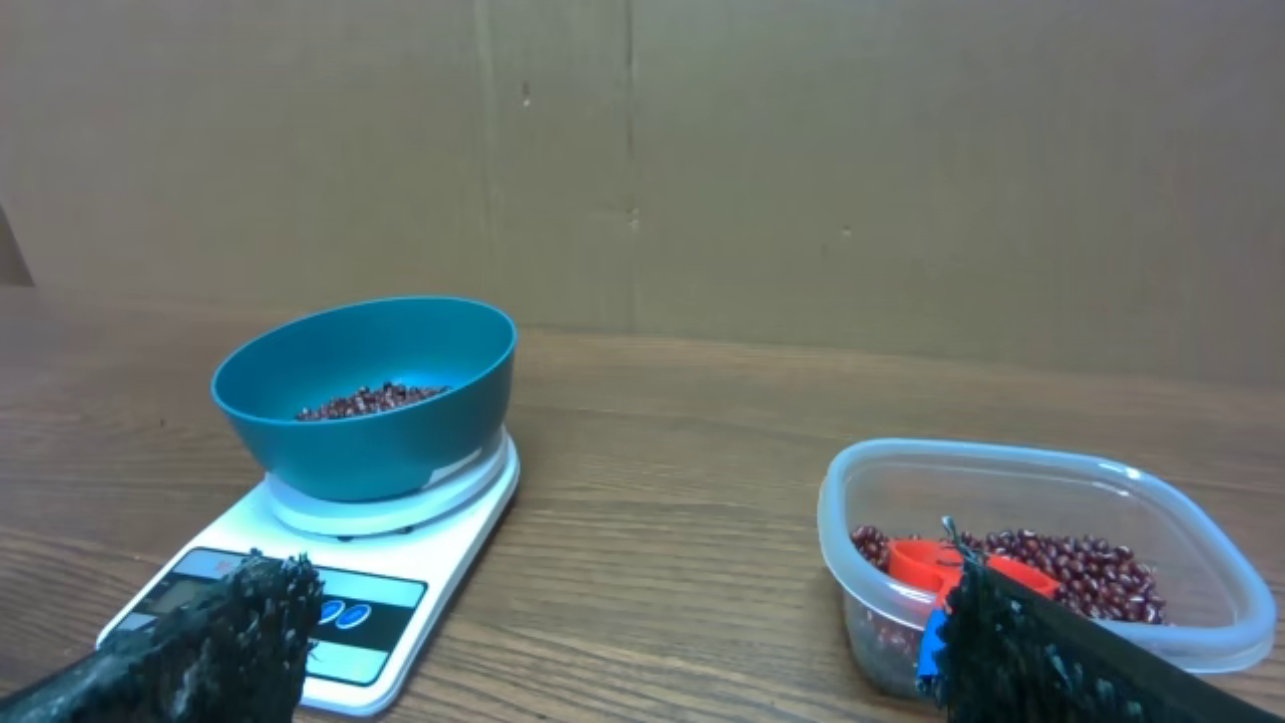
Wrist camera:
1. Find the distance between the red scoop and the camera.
10.9 in
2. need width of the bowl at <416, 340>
5.4 in
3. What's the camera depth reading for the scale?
13.4 in
